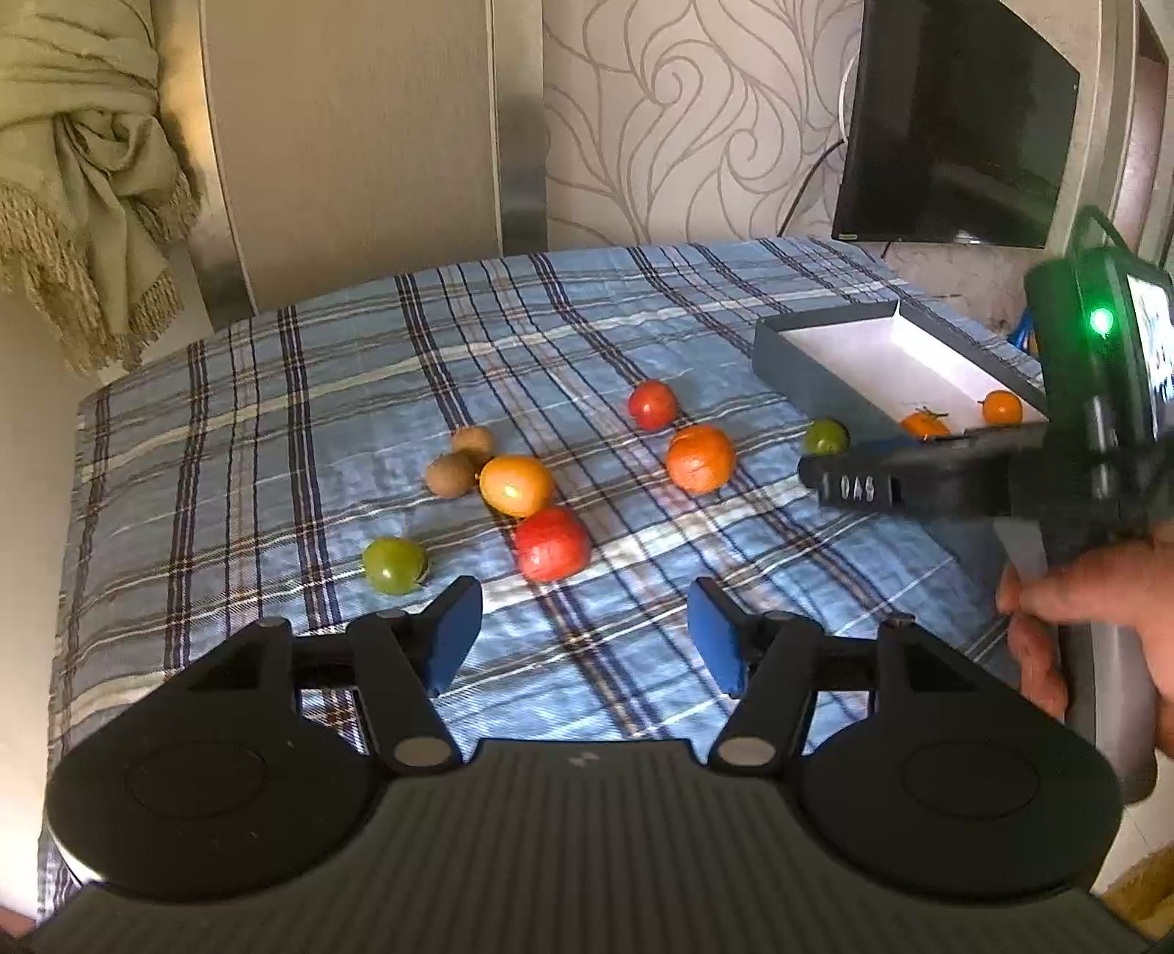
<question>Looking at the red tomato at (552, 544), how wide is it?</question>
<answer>33 millimeters</answer>
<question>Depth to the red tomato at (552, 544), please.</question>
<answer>240 millimeters</answer>
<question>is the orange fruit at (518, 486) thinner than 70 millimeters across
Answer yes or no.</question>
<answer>yes</answer>
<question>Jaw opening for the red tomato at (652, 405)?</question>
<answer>29 millimeters</answer>
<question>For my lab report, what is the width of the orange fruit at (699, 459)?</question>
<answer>37 millimeters</answer>
